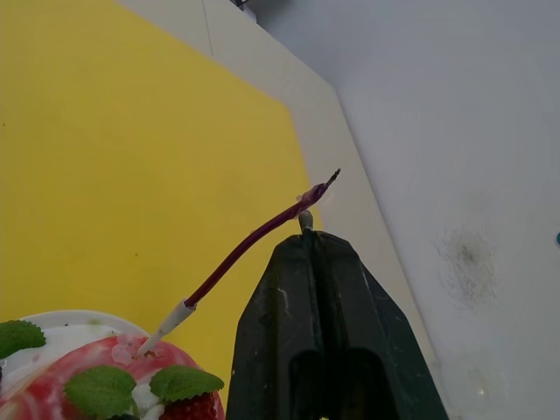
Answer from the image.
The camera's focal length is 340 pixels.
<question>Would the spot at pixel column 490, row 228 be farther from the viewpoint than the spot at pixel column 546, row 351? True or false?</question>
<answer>true</answer>
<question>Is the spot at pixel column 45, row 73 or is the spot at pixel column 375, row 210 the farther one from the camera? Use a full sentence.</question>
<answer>Between the spot at pixel column 45, row 73 and the spot at pixel column 375, row 210, the object deeper in the scene is the spot at pixel column 375, row 210.</answer>
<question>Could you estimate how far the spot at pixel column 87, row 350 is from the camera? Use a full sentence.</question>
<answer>The distance between the lens and the spot at pixel column 87, row 350 is 136 millimetres.</answer>
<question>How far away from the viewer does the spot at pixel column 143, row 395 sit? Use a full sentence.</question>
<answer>The depth of the spot at pixel column 143, row 395 is 132 millimetres.</answer>
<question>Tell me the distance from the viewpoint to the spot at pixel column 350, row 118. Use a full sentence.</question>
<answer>The z-distance from the camera to the spot at pixel column 350, row 118 is 761 millimetres.</answer>
